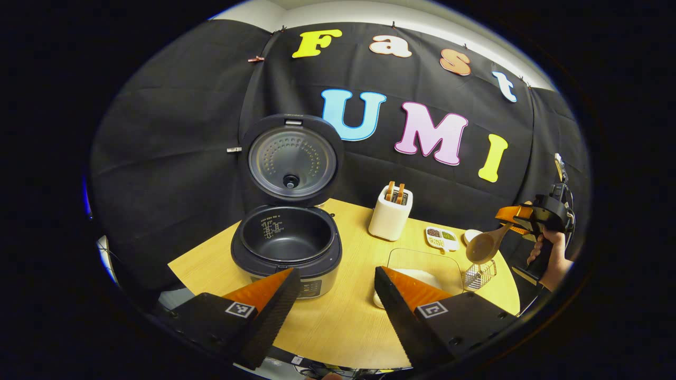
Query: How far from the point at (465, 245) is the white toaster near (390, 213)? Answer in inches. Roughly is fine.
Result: Just about 17 in.
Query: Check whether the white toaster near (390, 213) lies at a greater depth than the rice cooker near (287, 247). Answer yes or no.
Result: Yes
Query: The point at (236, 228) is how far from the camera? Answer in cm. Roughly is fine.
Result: I'd estimate 53 cm.
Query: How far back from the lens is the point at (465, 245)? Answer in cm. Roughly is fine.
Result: Looks like 56 cm.
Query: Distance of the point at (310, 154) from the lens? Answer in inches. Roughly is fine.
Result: It's 14 in away.
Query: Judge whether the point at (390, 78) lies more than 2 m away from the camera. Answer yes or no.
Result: No
